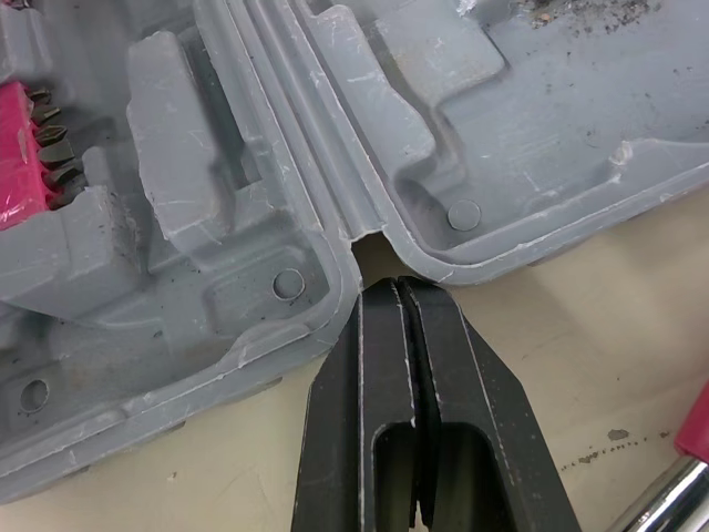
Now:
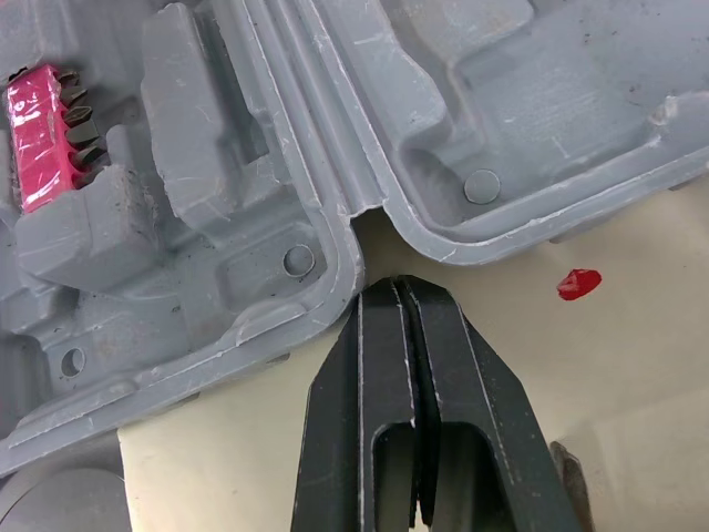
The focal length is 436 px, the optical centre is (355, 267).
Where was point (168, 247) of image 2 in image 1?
[150, 272]
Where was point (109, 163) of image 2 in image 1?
[86, 184]
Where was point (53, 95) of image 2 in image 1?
[24, 113]
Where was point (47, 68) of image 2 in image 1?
[17, 85]
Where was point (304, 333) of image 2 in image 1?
[310, 351]
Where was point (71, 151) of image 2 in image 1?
[44, 170]
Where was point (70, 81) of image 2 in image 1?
[41, 99]
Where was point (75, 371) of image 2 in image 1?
[37, 405]
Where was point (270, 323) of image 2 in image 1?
[276, 343]
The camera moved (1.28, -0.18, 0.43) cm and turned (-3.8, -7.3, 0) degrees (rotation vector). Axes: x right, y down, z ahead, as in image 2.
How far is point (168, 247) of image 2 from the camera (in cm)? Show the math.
Match in image 1: (150, 272)
Lens distortion: small
Corrected for the turn = (150, 272) rotated by (3.8, 7.3, 0) degrees = (214, 243)
Parallax in x = 214 − 168 = 46 px
Pixels from centre = 214 − 355 = -141 px
Depth = (focal length × move right − pixels from centre × move ahead) ÷ parallax = (436 × 1.28 − (-141) × 0.43) ÷ 46 = (558.08 − (-60.63)) ÷ 46 = 618.71 ÷ 46 = 13.5 cm
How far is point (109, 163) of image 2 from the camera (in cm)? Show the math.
Match in image 1: (86, 184)
Lens distortion: small
Corrected for the turn = (86, 184) rotated by (3.8, 7.3, 0) degrees = (154, 160)
Parallax in x = 154 − 109 = 45 px
Pixels from centre = 154 − 355 = -201 px
Depth = (focal length × move right − pixels from centre × move ahead) ÷ parallax = (436 × 1.28 − (-201) × 0.43) ÷ 45 = (558.08 − (-86.43)) ÷ 45 = 644.51 ÷ 45 = 14.3 cm
